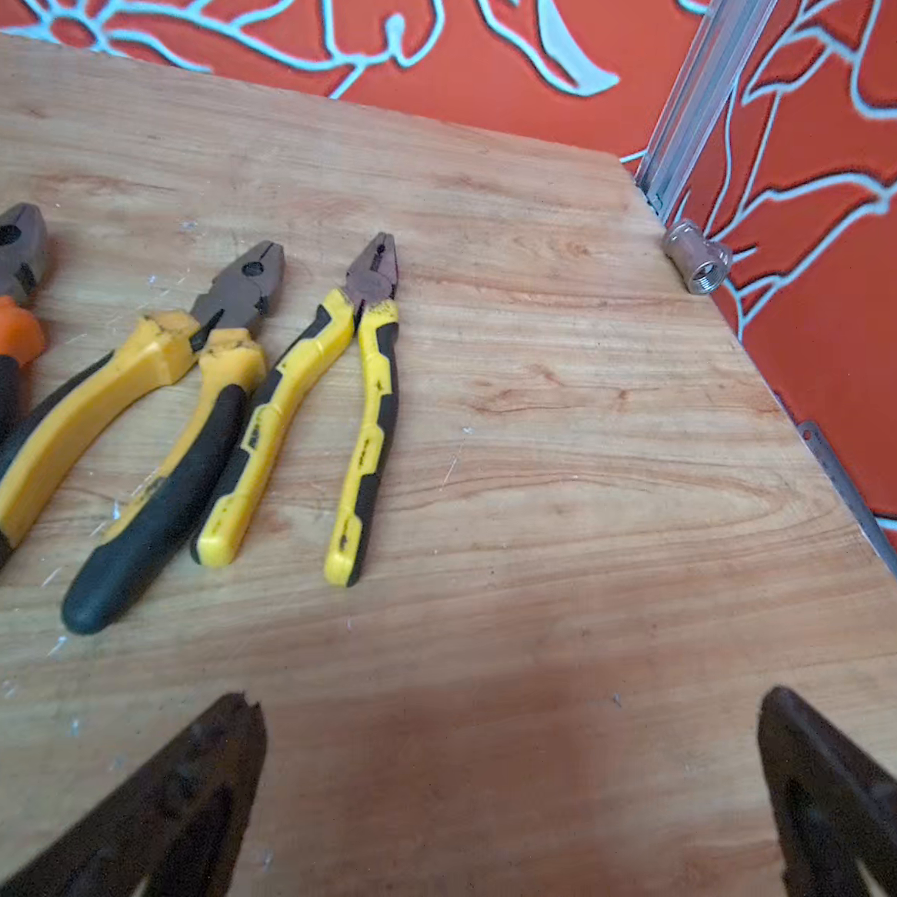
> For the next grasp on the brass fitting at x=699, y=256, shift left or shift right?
Right
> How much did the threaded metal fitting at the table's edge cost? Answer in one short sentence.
I can't tell its price from the photo.
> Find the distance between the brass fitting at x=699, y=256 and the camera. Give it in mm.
~346 millimeters
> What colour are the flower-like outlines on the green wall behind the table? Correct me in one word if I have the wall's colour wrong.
Red
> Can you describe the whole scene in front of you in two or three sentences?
I'm looking at a wood-grain tabletop with several pairs of pliers lying towards the left and a small threaded metal fitting at the right edge. Behind it are bright panels decorated with pale, plant-like outlines, and a metal post stands near the table's far corner. The dark tips of my gripper show at the bottom of the view.
